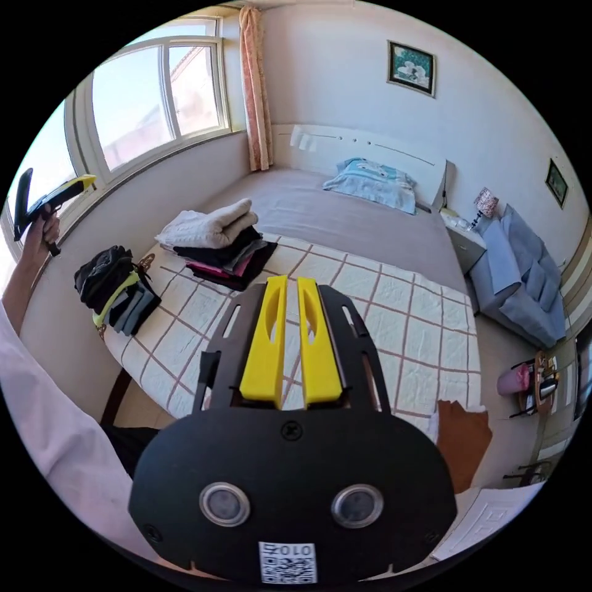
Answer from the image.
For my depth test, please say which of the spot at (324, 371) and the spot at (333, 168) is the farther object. The spot at (333, 168).
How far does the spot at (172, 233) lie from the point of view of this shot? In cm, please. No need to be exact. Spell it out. Fifty-seven centimetres.
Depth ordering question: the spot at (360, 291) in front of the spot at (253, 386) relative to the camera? No.
